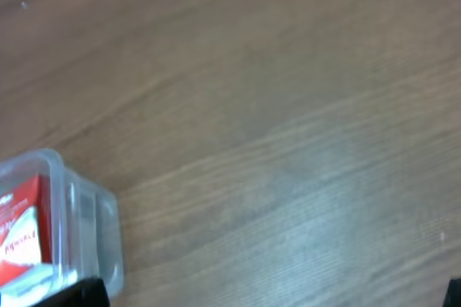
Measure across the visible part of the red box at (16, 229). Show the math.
Physical size ≈ 9.3 cm
Edges: (16, 187), (16, 292)
Size in pixels = 292 − 187 = 105 px
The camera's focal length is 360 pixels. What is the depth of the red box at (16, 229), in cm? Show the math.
Distance = focal length × physical size / size in pixels = 360 × 9.3 / 105 = 31.9 cm
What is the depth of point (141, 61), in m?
0.441
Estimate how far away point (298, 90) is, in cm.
38.1
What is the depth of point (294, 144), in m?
0.361
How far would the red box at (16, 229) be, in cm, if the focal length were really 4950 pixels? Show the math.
Distance = focal length × physical size / size in pixels = 4950 × 9.3 / 105 = 438.4 cm
